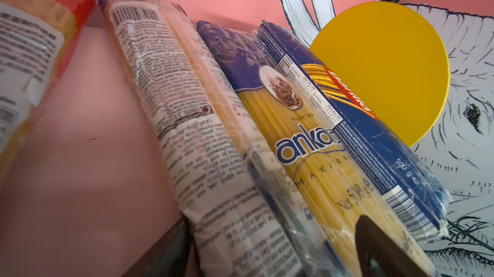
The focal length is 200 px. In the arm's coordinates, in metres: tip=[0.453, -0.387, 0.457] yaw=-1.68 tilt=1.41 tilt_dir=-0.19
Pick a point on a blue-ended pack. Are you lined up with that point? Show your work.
Blue-ended pack: pixel (410, 188)
Going straight down, the gripper lands at: (248, 250)
Gap right in the image ≈ 0.124 m
Gap up in the image ≈ 0.051 m
Image right, in the arm's axes = (cos(yaw), sin(yaw)) = (cos(-1.68), sin(-1.68)) = (-0.109, -0.994)
Image up, in the arm's axes = (-sin(yaw), cos(yaw)) = (0.994, -0.109)
Move = gap right × image right + gap up × image up = 0.124 × (-0.109, -0.994) + 0.051 × (0.994, -0.109) = (0.037, -0.129) m
Target = tip + move = (0.453, -0.387) + (0.037, -0.129) = (0.490, -0.516) m
Distance to move = √(0.037² + (-0.129)²) = 0.134 m
Lined up (within 0.02 m)? 0.134 ≥ 0.02, so no
